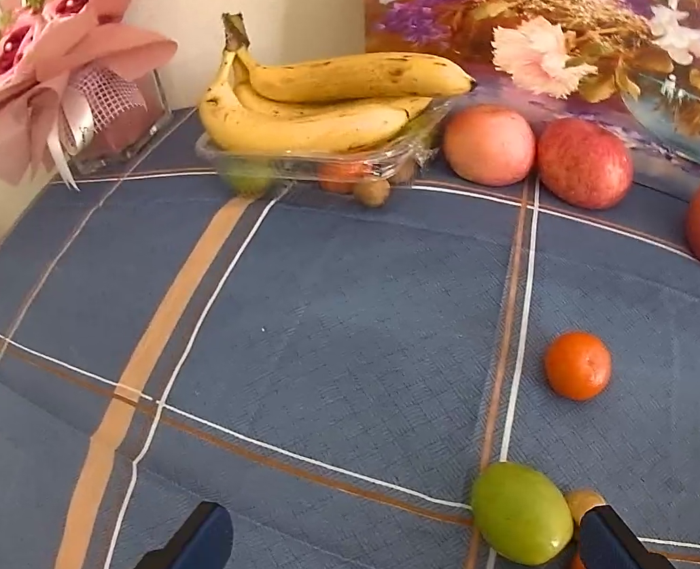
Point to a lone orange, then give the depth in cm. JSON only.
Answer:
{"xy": [576, 364], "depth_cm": 17.8}

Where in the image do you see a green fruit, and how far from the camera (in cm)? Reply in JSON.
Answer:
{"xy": [520, 522], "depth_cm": 13.3}

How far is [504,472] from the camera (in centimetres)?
15.0

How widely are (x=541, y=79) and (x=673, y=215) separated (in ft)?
0.523

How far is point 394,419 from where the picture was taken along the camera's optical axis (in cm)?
19.9

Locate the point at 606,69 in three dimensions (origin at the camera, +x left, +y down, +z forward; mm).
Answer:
(-193, -191, 261)

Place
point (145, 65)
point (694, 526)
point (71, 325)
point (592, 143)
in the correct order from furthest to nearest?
point (145, 65) > point (71, 325) > point (592, 143) > point (694, 526)

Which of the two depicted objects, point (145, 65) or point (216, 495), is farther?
point (145, 65)

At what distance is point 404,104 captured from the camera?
0.957 ft

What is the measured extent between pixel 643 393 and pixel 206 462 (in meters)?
0.243

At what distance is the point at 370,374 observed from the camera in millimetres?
217

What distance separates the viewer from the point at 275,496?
181 mm

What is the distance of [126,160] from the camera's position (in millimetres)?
448

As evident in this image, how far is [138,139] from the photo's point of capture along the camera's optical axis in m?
0.459

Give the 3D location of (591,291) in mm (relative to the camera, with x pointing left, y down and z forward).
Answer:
(-149, -2, 230)

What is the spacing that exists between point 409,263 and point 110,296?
22.9 centimetres

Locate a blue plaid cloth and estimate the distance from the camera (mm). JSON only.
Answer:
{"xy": [327, 340], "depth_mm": 234}

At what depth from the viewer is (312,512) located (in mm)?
174

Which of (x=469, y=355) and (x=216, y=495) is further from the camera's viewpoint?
(x=469, y=355)

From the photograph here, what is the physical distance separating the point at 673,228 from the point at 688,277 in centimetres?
5.8

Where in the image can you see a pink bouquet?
[55, 62]
